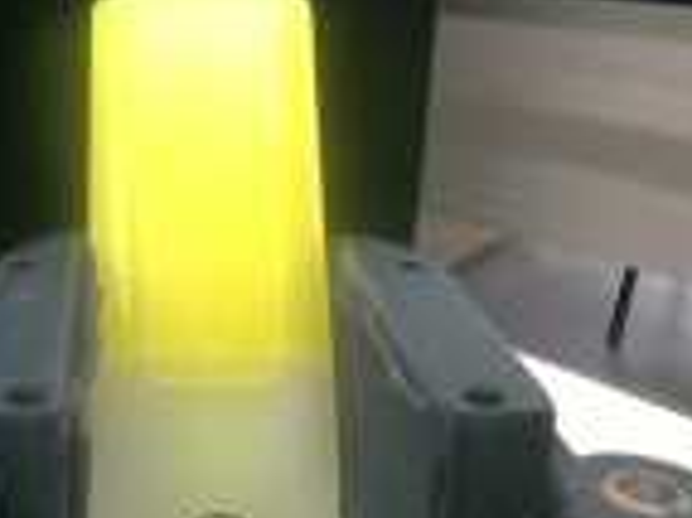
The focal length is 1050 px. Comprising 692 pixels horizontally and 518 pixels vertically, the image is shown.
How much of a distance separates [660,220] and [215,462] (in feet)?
5.183

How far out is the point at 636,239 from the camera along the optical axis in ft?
5.361

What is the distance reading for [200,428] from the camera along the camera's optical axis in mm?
84

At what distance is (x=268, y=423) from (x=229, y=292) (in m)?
0.011

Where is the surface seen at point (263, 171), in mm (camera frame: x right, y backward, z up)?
(-7, -89, 7)

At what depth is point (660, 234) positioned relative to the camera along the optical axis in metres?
1.607

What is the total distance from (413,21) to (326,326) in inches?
51.24

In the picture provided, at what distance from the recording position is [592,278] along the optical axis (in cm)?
216.8

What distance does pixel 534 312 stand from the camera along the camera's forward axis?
6.688 feet

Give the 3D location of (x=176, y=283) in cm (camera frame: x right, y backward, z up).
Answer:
(-1.4, -8.6, -0.2)

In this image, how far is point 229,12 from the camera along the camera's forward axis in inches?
3.62

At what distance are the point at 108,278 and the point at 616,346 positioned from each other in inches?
74.86

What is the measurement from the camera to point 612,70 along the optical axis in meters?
1.576

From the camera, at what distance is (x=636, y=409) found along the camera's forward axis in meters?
0.529

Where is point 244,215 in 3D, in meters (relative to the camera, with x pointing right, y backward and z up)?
(-0.009, -0.088, 0.004)

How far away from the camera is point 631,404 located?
53.2 centimetres
